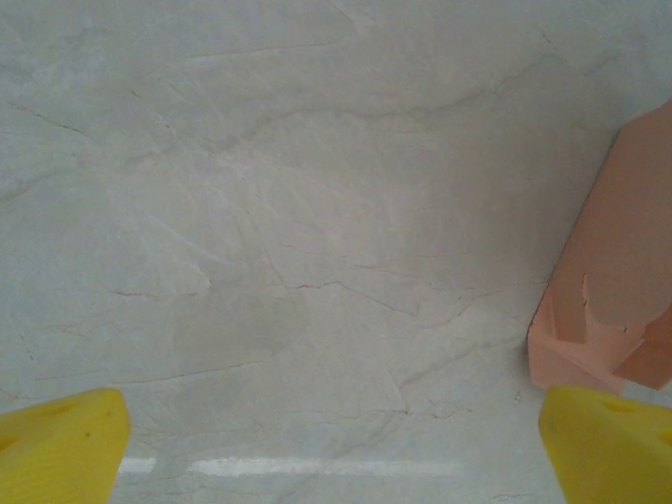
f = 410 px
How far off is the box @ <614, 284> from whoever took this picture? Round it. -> Estimated at 25 cm.
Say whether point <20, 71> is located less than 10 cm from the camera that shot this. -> No.
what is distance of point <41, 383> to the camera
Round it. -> 23 cm from the camera.
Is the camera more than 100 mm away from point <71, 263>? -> Yes.
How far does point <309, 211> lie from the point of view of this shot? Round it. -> 28 cm.
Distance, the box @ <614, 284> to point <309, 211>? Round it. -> The distance is about 20 cm.
